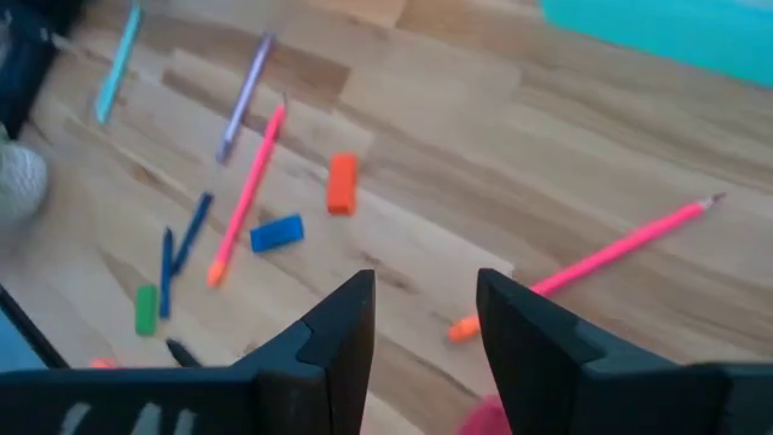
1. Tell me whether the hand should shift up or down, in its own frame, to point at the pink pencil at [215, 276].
Go down.
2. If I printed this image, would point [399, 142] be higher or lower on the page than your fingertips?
In the image, point [399, 142] appears higher than the fingertips.
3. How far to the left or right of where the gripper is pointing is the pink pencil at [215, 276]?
About 17.4 centimetres left, I think.
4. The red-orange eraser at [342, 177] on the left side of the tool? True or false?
True
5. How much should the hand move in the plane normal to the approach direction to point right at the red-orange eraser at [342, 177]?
You'd move 5.4 centimetres left and 2.5 centimetres down.
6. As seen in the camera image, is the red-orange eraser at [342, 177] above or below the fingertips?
In the camera image, the red-orange eraser at [342, 177] is above the fingertips.
